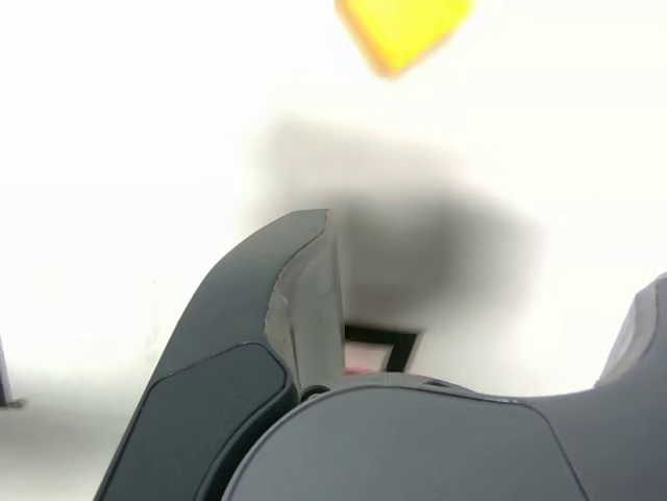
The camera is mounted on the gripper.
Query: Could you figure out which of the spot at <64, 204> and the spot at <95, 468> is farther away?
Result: The spot at <95, 468>
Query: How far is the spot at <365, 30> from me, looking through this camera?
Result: 164 millimeters
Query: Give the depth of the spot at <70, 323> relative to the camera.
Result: 252 millimeters
